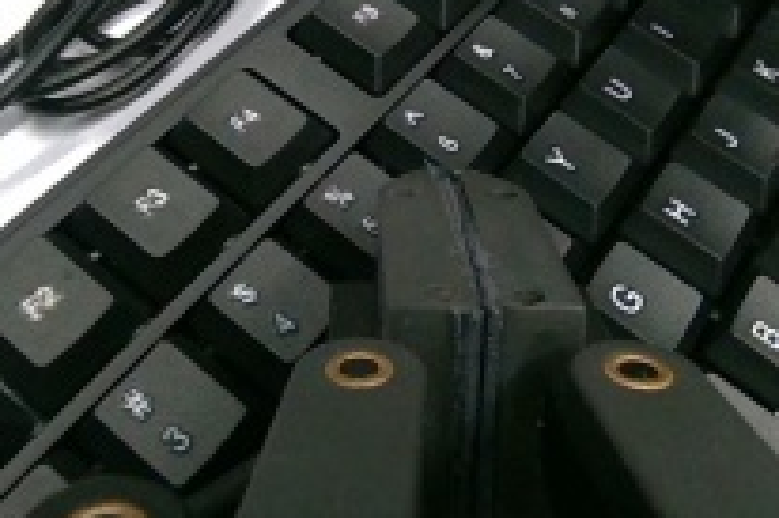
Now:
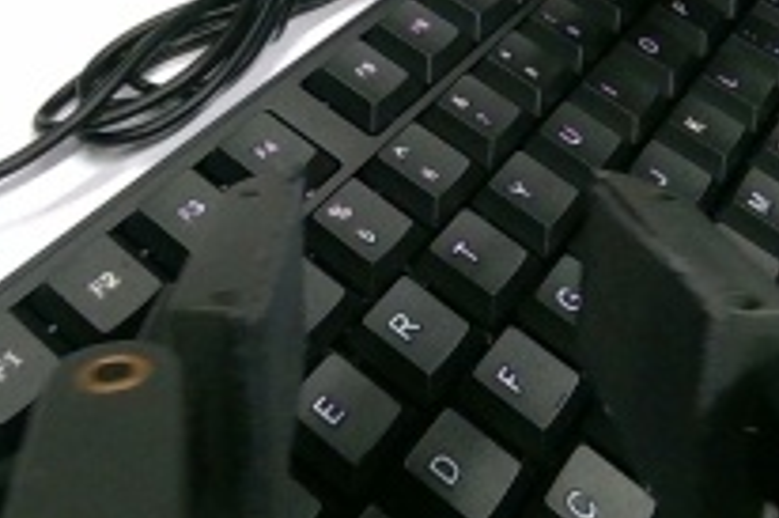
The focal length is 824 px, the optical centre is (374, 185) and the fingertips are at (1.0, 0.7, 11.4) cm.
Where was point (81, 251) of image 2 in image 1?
[11, 259]
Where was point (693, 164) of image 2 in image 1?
[767, 120]
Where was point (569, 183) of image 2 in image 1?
[619, 149]
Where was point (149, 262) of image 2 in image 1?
[100, 270]
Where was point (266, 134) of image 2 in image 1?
[245, 99]
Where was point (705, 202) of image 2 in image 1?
out of view
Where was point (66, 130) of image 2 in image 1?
[2, 99]
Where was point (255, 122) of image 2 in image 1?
[230, 85]
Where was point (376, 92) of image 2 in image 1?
[379, 42]
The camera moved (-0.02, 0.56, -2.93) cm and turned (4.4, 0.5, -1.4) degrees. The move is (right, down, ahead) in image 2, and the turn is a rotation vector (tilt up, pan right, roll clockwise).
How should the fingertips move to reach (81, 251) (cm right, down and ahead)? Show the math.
Same point in image 1: (11, 259)
Lens distortion: small
Without the rotation = (11, 259) rotated by (-4.4, -0.5, 1.4) degrees = (-4, 315)
Shift in x = -4 - 81 = -85 px
Pixels from centre = -4 - 374 = -378 px
Depth = (focal length * move right - pixels from centre * move ahead) / shift = (824 * (-0.02) - (-378) * (-2.93)) / (-85) = (-16.48 - 1107.54) / (-85) = -1124.02 / (-85) = 13.2 cm
Right of the camera = (x - centre x) * depth / focal length = (81 - 374) * 13.2 / 824 = -4.7 cm
Down from the camera = (y - centre y) * depth / focal length = (251 - 185) * 13.2 / 824 = 1.1 cm
From the fingertips = (right, down, depth) - fingertips = (-4.7, 1.1, 13.2) - (1.0, 0.7, 11.4) = (-5.7, 0.4, 1.8) cm
Between the fingers? no
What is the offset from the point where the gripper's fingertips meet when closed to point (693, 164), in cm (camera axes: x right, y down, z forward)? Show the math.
Same point in image 1: (767, 120)
Lens distortion: small
Without the rotation = (767, 120) rotated by (-4.4, -0.5, 1.4) degrees = (758, 193)
Shift in x = 758 - 693 = 65 px
Pixels from centre = 758 - 374 = 384 px
Depth = (focal length * move right - pixels from centre * move ahead) / shift = (824 * (-0.02) - 384 * (-2.93)) / 65 = (-16.48 - (-1125.12)) / 65 = 1108.64 / 65 = 17.1 cm
Right of the camera = (x - centre x) * depth / focal length = (693 - 374) * 17.1 / 824 = 6.6 cm
Down from the camera = (y - centre y) * depth / focal length = (164 - 185) * 17.1 / 824 = -0.4 cm
From the fingertips = (right, down, depth) - fingertips = (6.6, -0.4, 17.1) - (1.0, 0.7, 11.4) = (5.6, -1.1, 5.7) cm
Between the fingers? no
